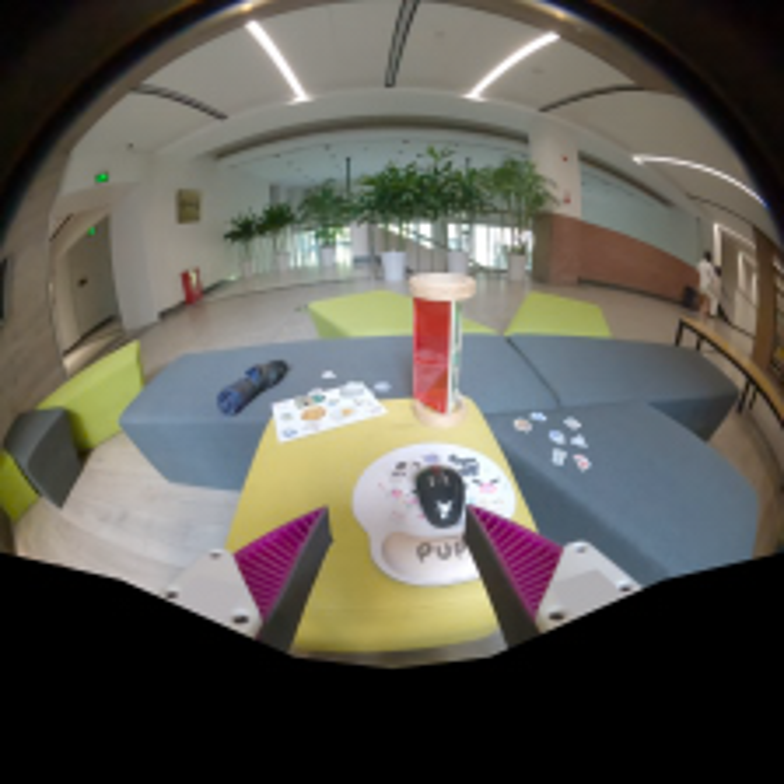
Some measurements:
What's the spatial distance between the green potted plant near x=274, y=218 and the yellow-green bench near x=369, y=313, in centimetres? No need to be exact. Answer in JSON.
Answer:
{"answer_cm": 556}
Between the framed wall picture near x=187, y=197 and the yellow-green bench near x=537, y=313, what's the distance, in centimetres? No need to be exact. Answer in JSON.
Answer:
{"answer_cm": 586}
